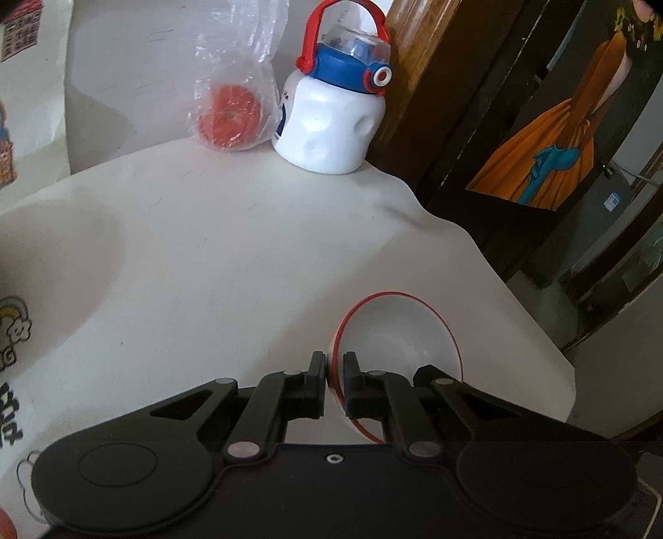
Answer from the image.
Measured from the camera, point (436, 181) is 23 inches away.
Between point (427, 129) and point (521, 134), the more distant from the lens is point (521, 134).
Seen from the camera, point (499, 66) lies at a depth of 15 inches.
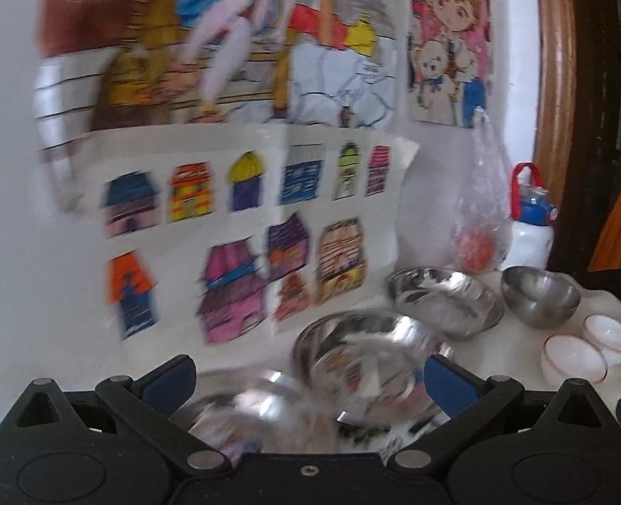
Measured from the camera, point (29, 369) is 9 inches away.
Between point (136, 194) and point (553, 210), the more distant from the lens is point (553, 210).
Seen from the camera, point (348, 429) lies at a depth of 11 inches.
